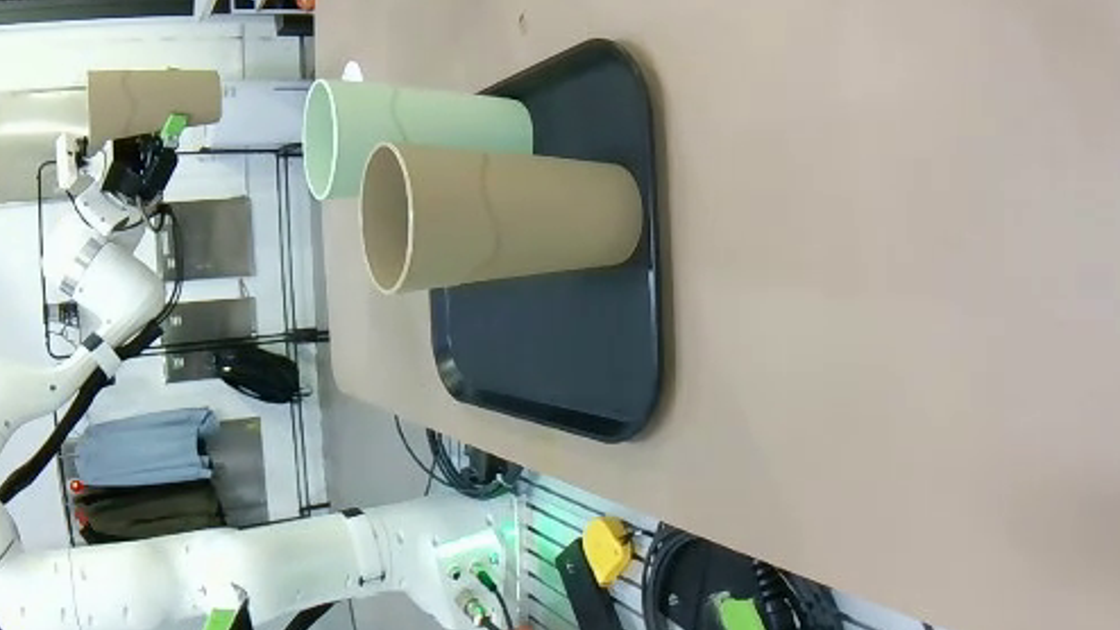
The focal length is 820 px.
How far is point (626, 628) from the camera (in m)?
0.813
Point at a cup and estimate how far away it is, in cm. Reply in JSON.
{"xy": [352, 116], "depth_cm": 52.2}
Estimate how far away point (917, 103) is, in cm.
30.6
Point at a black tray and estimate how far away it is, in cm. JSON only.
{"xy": [558, 350], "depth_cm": 60.2}
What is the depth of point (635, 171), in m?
0.490
